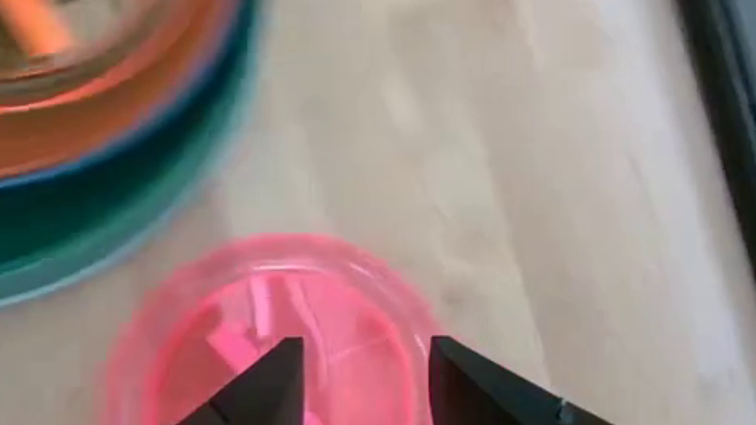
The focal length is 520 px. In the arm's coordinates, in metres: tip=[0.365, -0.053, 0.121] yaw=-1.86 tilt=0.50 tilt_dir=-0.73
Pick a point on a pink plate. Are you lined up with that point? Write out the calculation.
Pink plate: at (214, 361)
Going straight down, the gripper lands at: (268, 335)
Offset right in the picture ~ -0.025 m
Offset up in the picture ~ -0.012 m
Picture right, in the arm's axes = (cos(yaw), sin(yaw)) = (cos(-1.86), sin(-1.86)) = (-0.285, -0.958)
Picture up, in the arm's axes = (-sin(yaw), cos(yaw)) = (0.958, -0.285)
Move = offset right * picture right + offset up * picture up = -0.025 * (-0.285, -0.958) + (-0.012) * (0.958, -0.285) = (-0.004, 0.027) m
New position = tip + move = (0.365, -0.053) + (-0.004, 0.027) = (0.361, -0.026) m
Distance to move = sqrt((-0.004)**2 + 0.027**2) = 0.027 m
Lined up (within 0.02 m)? 0.027 >= 0.02, so no
